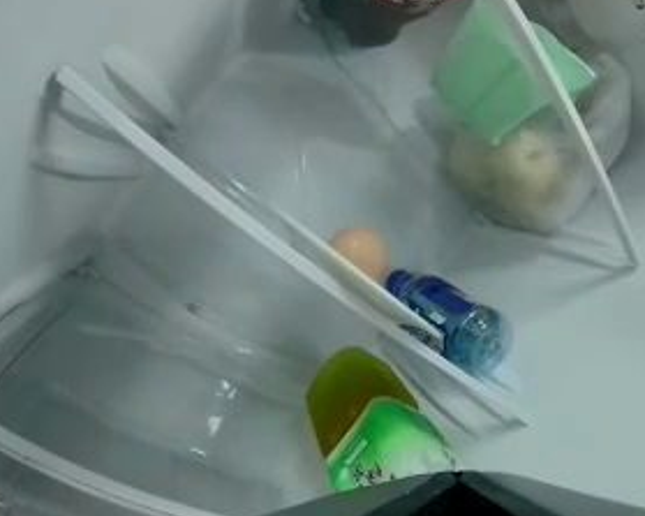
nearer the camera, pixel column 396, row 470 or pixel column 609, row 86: pixel column 396, row 470
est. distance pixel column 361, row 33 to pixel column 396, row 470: 433 millimetres
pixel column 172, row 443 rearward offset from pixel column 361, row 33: 90 millimetres
